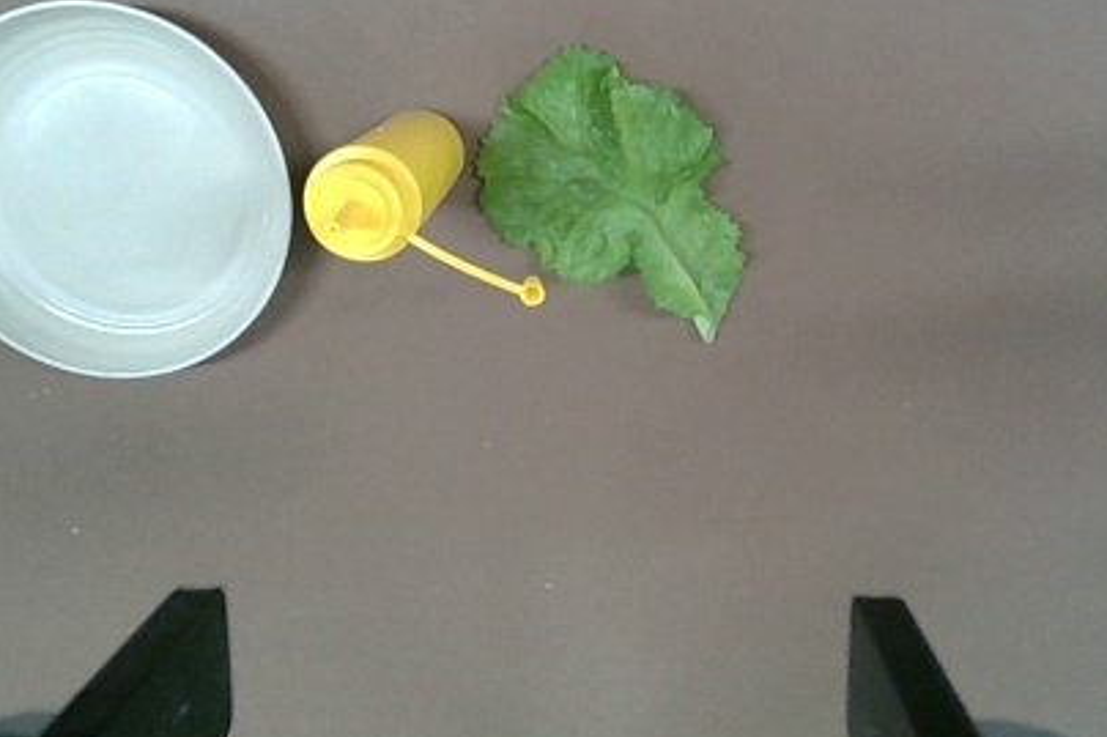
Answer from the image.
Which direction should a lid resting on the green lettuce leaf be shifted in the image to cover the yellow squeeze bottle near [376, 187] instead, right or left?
left
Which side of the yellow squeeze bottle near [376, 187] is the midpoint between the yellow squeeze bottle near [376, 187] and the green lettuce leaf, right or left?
right
